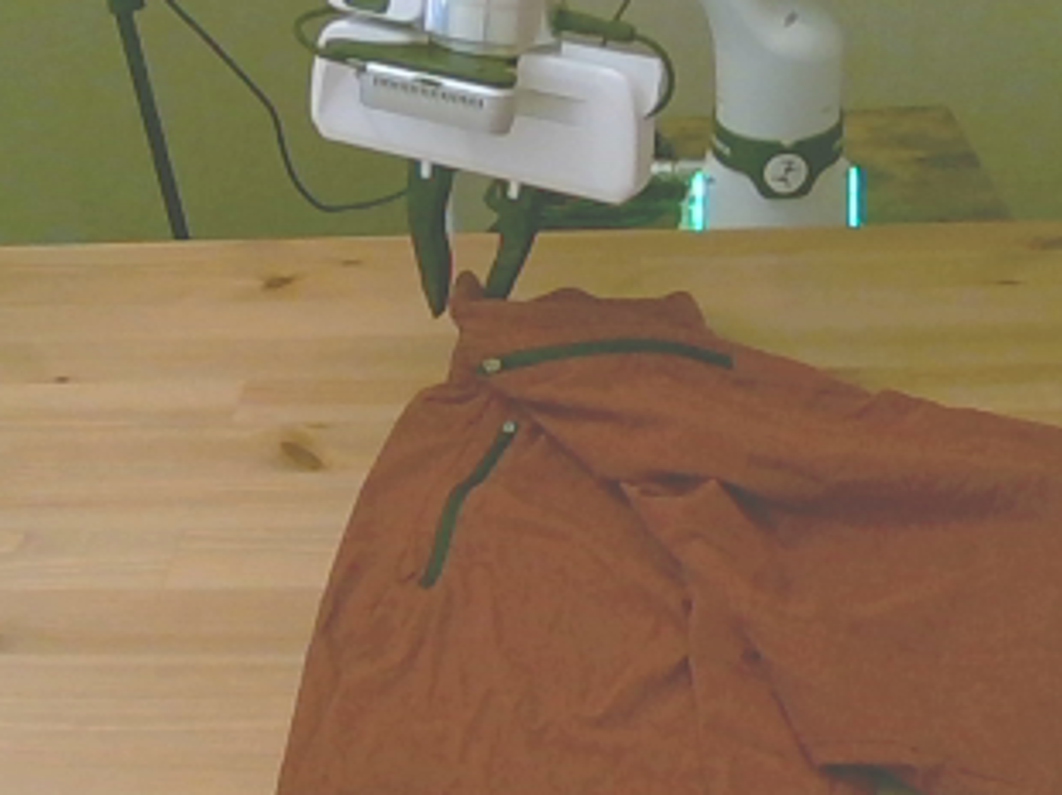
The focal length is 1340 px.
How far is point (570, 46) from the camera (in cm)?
72.1
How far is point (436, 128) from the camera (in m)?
0.752
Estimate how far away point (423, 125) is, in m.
0.754
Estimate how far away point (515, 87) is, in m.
0.728
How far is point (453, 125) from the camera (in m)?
0.747
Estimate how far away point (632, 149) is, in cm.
72.3
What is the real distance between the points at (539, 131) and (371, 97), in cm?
10.3
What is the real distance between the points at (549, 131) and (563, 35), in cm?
5.2
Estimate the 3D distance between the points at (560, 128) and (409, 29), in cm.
9.9
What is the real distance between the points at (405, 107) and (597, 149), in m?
0.115
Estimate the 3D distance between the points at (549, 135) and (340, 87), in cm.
12.9
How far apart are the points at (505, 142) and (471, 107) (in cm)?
2.7
